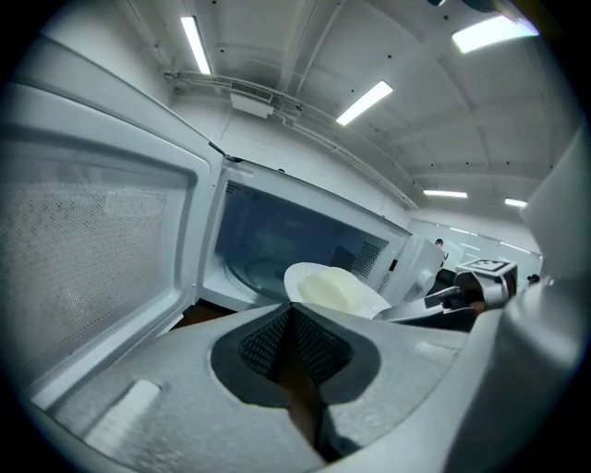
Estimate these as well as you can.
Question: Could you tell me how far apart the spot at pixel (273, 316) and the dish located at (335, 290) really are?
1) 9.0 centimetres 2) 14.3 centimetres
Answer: 1

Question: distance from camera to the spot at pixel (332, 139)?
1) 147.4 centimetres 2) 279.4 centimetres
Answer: 2

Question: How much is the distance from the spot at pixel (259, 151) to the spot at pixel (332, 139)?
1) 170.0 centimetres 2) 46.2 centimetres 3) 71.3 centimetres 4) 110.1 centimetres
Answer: 1

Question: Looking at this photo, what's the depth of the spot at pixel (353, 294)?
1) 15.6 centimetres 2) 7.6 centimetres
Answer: 1

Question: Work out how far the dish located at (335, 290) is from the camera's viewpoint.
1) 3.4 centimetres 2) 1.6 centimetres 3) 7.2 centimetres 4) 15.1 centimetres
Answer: 4

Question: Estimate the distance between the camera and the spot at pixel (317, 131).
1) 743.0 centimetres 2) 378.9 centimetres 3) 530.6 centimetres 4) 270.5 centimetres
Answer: 4

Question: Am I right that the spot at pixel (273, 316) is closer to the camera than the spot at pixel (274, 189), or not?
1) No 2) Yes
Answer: 2

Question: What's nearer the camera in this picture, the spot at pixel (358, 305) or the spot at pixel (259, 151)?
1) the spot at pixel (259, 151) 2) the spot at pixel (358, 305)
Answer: 2

